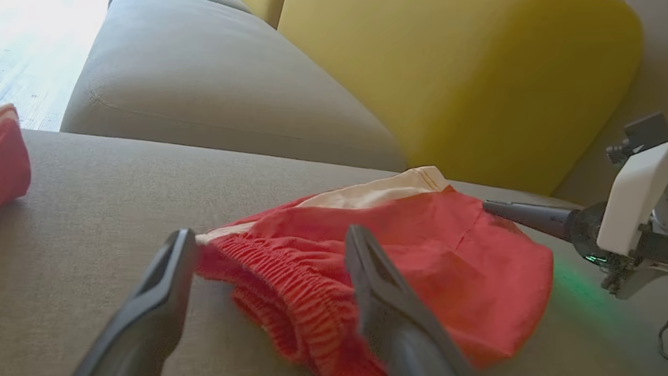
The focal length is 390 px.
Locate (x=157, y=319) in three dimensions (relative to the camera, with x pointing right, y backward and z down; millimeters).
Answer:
(-34, -71, 26)

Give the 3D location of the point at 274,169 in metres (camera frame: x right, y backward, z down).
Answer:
(-0.057, -0.367, -0.018)

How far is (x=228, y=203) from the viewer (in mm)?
291

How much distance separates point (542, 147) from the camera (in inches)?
29.03

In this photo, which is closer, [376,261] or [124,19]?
[376,261]

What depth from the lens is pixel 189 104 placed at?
532 mm

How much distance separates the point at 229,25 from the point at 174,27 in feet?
0.657

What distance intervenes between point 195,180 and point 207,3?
1116 mm

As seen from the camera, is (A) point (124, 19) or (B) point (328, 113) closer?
(B) point (328, 113)

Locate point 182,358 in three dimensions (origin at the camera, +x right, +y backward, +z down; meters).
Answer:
(-0.071, -0.174, 0.080)

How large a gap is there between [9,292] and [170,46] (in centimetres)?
62.6

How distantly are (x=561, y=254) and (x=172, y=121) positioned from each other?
1.578 feet

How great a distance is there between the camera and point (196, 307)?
0.654 ft

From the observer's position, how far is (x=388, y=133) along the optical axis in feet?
2.443

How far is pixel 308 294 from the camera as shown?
0.164 m

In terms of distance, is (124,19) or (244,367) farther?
(124,19)

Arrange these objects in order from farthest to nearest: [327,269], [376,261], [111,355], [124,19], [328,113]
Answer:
[124,19] > [328,113] > [327,269] > [376,261] > [111,355]

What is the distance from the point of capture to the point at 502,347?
0.730ft

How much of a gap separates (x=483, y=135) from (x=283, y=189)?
47.1 cm

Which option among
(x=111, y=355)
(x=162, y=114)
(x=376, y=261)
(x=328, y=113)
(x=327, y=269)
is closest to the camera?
(x=111, y=355)

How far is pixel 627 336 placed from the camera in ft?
1.125

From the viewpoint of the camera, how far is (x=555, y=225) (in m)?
0.326

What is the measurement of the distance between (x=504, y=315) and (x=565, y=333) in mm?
97
